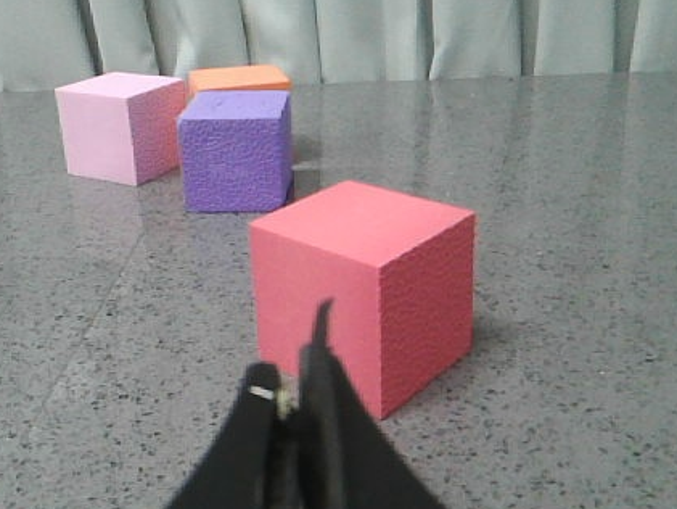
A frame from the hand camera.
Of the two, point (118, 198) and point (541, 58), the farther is point (541, 58).
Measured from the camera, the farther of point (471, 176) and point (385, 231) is point (471, 176).
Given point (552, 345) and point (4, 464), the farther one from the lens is point (552, 345).
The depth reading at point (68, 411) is 29.0 cm.
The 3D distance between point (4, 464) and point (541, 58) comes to 62.9 cm.
